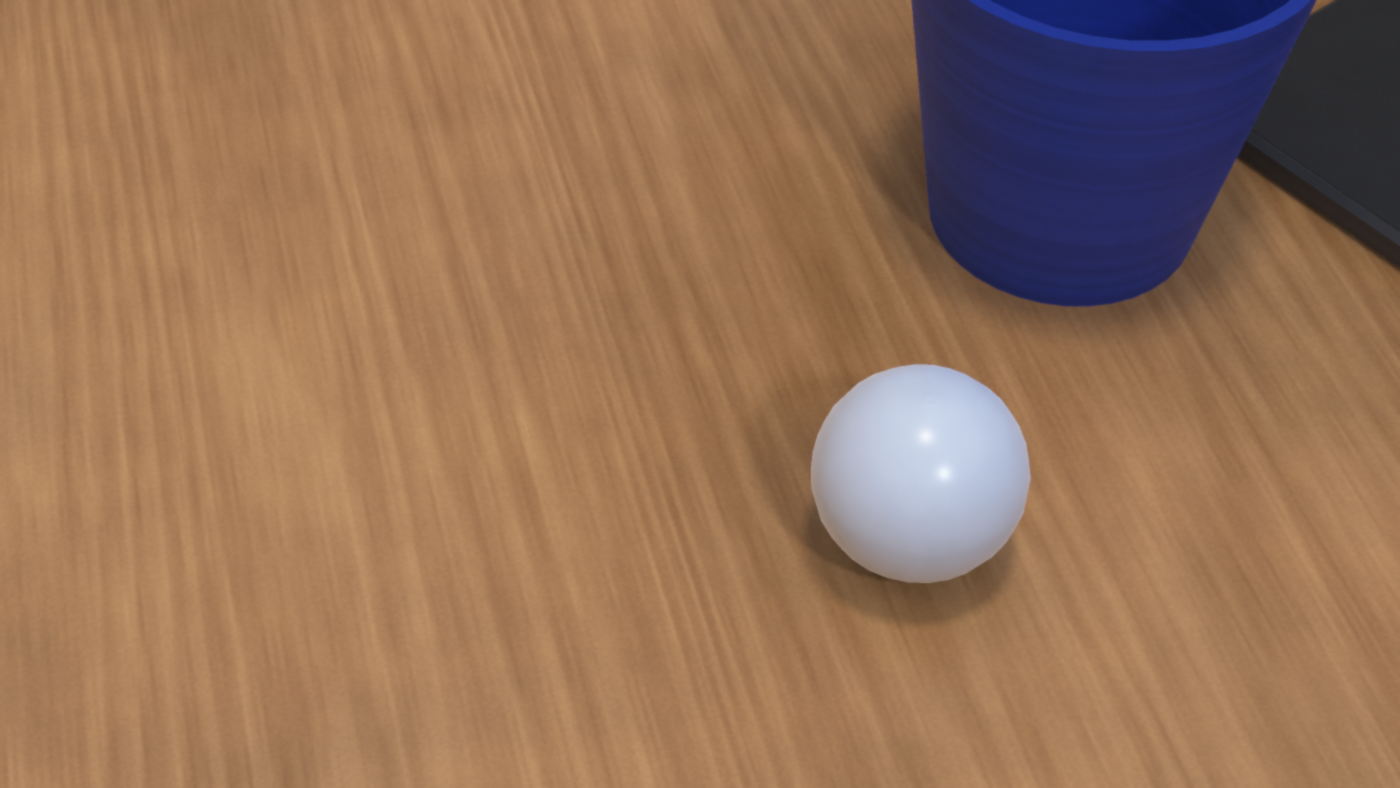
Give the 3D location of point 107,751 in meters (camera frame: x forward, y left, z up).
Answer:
(0.362, 0.103, -0.062)

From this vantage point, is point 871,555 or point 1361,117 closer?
point 871,555

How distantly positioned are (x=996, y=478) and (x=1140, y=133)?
0.076 m

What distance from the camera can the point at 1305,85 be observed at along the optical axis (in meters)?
0.478

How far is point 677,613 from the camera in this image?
0.384 meters

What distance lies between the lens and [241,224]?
1.485 ft

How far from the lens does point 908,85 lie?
0.488m

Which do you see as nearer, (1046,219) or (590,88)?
(1046,219)

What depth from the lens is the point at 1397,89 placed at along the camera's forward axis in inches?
18.78

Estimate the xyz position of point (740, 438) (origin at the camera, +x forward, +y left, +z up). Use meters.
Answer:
(0.413, -0.008, -0.009)

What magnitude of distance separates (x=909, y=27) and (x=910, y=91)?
0.079 feet

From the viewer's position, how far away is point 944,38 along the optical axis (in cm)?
39.9

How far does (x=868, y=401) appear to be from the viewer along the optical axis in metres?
0.371

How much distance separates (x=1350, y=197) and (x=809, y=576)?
0.510ft

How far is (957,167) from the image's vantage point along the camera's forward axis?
42.3 cm

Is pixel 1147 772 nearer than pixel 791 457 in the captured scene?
Yes
